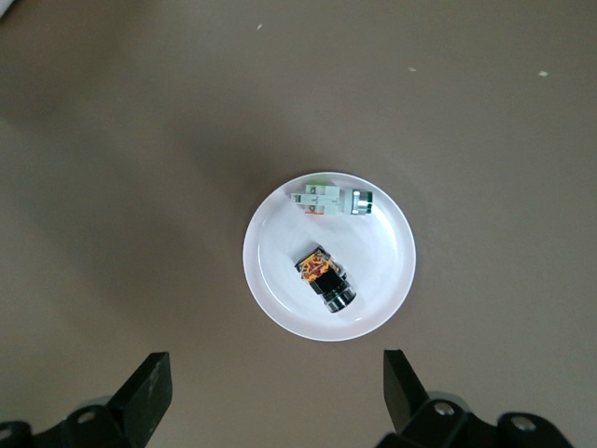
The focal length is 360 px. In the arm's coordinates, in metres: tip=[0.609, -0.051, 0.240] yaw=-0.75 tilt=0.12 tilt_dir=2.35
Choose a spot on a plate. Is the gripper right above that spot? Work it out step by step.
Plate: pixel (371, 245)
Going straight down, the gripper lands at: (313, 259)
Offset right in the image ≈ 0.063 m
Offset up in the image ≈ 0.012 m
Image right, in the arm's axes = (cos(yaw), sin(yaw)) = (cos(-0.75), sin(-0.75)) = (0.732, -0.682)
Image up, in the arm's axes = (-sin(yaw), cos(yaw)) = (0.682, 0.732)
Move = offset right * image right + offset up * image up = 0.063 * (0.732, -0.682) + 0.012 * (0.682, 0.732) = (0.054, -0.034) m
Goal = tip + move = (0.609, -0.051) + (0.054, -0.034) = (0.663, -0.085) m
Length of the move = sqrt(0.054^2 + (-0.034)^2) = 0.064 m
Lined up (within 0.02 m)? 0.064 >= 0.02, so no
